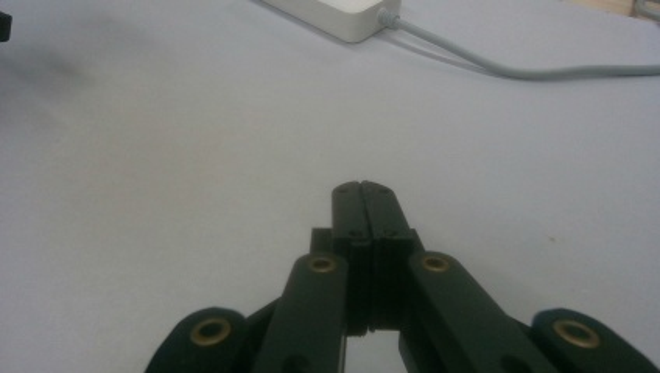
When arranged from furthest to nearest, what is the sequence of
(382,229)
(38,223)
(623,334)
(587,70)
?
(587,70) → (38,223) → (623,334) → (382,229)

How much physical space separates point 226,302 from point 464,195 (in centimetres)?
14.7

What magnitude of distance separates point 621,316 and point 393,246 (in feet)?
0.504

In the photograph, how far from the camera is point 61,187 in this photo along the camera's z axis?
0.218 meters

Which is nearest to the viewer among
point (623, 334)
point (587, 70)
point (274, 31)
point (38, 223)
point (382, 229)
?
point (382, 229)

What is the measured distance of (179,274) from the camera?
0.588ft

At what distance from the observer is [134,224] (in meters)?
0.199

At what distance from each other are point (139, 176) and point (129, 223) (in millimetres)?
36

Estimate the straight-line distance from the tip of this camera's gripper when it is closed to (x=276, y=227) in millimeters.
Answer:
92

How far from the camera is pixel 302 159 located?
0.224 metres

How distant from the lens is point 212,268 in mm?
181

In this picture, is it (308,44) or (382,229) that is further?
(308,44)

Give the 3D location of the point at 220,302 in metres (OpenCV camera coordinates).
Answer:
(-0.055, 0.058, 0.170)

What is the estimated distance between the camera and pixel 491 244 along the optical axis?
0.183 metres

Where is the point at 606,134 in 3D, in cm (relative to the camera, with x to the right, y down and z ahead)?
(18.9, -3.6, 22.8)

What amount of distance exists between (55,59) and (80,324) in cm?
26.6

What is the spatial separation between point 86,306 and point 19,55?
28.5cm

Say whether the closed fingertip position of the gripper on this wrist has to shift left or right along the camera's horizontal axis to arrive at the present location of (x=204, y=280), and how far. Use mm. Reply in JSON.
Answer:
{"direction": "left", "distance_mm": 74}

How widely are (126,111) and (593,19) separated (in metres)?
0.420

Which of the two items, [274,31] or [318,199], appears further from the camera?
[274,31]

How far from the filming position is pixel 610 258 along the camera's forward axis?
0.176 metres

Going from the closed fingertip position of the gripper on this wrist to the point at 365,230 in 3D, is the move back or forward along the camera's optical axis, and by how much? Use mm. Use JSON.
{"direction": "back", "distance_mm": 27}

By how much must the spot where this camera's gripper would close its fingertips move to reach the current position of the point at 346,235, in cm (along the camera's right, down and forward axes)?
(-0.5, 0.4, -2.9)

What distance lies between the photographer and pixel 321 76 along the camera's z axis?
27.7 centimetres

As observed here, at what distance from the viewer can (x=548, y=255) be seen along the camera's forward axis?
0.585 ft

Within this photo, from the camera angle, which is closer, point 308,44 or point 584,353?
point 584,353

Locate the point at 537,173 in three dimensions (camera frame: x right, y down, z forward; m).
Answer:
(0.131, -0.009, 0.210)
